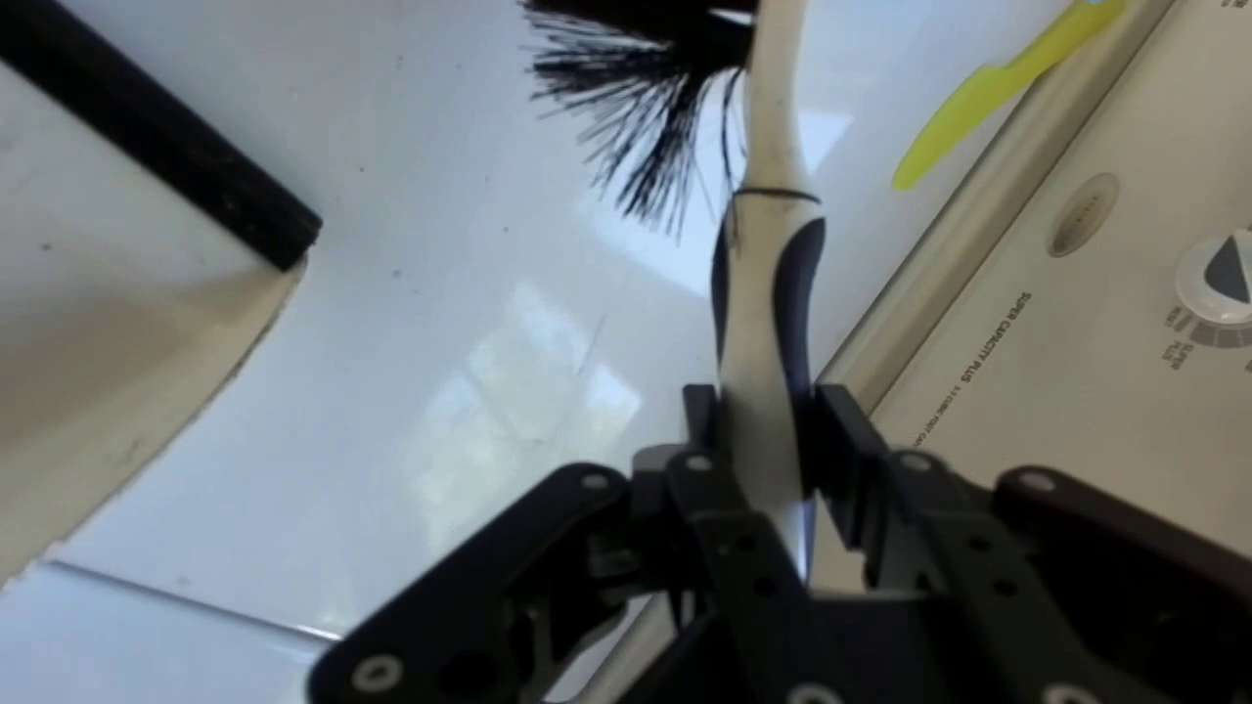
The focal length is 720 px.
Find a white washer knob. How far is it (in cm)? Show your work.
Pixel: (1215, 265)
Opposite edges: (1213, 239), (1213, 322)
Apparent size = 322 − 239 = 83 px
Actual size ≈ 3.8 cm
Depth = focal length × actual size / apparent size = 720 × 3.8 / 83 = 33.0 cm
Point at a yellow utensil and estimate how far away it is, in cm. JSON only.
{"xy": [993, 84], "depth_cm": 33.0}
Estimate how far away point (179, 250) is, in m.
0.182
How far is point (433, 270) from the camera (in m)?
0.223
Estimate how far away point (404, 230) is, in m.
0.214
